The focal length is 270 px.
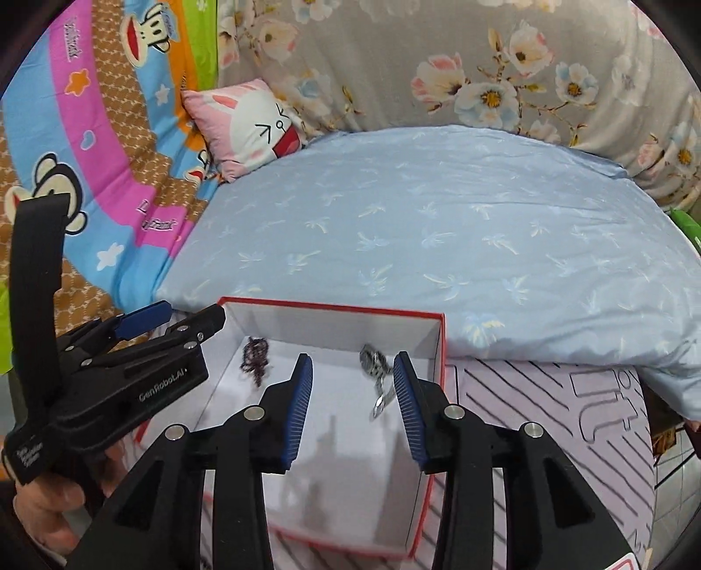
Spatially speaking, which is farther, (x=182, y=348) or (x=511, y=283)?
(x=511, y=283)

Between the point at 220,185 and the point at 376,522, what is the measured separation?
0.823 meters

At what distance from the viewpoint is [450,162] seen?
564 mm

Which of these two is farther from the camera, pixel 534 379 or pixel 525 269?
pixel 525 269

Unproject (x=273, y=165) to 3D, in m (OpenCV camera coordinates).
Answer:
(-0.233, -0.382, 0.715)

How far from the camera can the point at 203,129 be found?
1.979ft

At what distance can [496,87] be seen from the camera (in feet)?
1.853

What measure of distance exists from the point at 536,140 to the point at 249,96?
37.38 inches

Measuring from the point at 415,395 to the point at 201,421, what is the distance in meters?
0.247

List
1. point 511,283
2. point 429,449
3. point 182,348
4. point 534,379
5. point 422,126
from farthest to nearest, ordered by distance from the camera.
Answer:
point 422,126
point 511,283
point 534,379
point 182,348
point 429,449

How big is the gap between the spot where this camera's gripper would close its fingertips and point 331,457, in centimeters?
11.8

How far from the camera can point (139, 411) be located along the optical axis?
0.255 feet

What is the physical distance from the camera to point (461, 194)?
0.432 metres

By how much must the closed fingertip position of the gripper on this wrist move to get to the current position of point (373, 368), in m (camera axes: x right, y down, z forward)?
(0.018, 0.032, 0.118)

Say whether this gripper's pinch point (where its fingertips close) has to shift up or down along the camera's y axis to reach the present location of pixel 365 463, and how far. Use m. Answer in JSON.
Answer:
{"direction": "down", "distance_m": 0.098}

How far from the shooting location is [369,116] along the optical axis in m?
0.786

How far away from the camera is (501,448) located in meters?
0.062

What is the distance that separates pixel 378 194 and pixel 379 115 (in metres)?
0.536

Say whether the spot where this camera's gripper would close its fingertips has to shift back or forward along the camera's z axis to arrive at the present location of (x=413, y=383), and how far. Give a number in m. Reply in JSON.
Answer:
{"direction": "back", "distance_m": 0.035}

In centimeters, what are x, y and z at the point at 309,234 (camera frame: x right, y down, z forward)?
(-6.3, -8.8, 38.5)

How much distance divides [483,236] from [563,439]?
10.62 inches

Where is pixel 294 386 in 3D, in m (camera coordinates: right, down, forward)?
(-0.021, 0.033, 0.094)

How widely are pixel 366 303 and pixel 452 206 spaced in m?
0.245

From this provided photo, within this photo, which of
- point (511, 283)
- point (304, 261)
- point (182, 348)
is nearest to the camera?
point (182, 348)

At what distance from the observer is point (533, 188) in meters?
0.441

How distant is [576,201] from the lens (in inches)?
15.62
